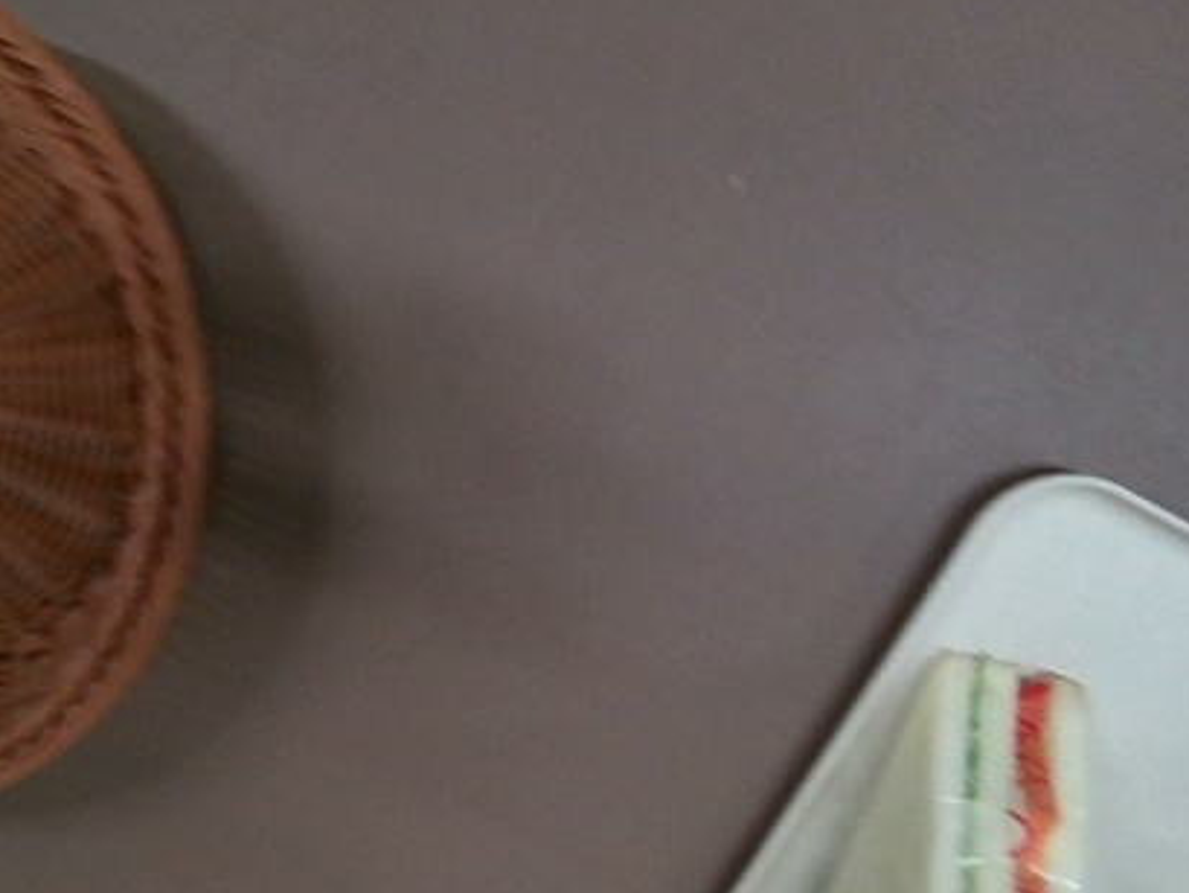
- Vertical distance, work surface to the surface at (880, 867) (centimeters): 2.7
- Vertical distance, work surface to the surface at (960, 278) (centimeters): 0.0
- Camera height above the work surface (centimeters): 39.4
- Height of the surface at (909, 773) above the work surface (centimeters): 1.5
